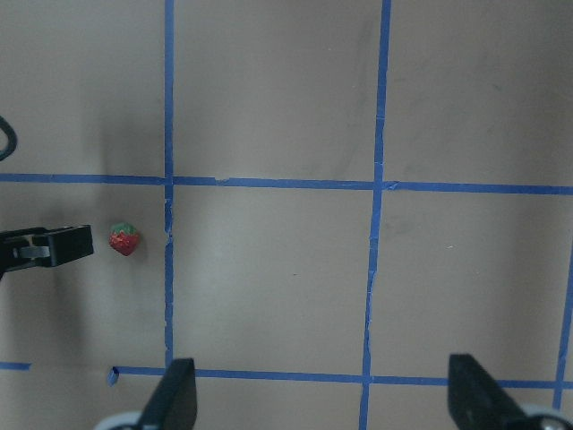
The loose berry at (125, 238) is roughly 3.5 cm across.
